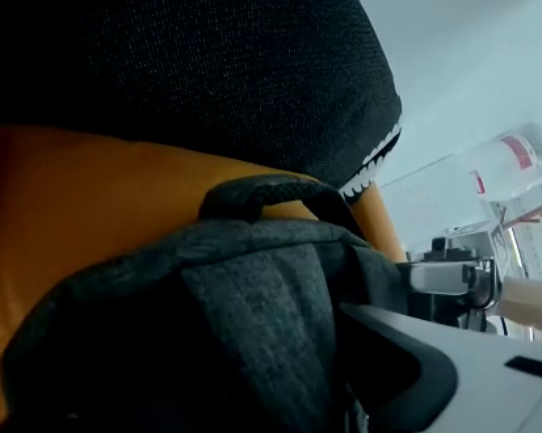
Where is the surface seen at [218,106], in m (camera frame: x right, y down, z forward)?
(-0.041, -0.080, 0.137)

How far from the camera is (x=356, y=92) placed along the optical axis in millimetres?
178

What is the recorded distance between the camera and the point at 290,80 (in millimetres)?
141

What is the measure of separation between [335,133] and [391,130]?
0.137 m

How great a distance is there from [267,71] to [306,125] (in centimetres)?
7.3

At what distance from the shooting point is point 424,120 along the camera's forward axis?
398 millimetres

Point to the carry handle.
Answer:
(272, 194)

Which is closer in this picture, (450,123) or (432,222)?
(450,123)

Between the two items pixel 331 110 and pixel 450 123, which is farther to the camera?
pixel 450 123

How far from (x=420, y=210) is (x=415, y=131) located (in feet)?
1.363

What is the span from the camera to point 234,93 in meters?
0.134

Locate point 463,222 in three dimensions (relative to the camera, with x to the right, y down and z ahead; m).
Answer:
(0.796, 0.039, 0.592)

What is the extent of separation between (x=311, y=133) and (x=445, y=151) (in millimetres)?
746

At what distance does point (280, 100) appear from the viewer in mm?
153

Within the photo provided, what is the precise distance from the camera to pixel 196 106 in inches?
5.06

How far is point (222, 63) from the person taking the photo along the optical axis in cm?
11.2

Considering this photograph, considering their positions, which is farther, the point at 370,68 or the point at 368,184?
the point at 368,184

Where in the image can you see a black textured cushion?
[193, 12]

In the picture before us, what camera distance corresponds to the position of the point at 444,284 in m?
0.135
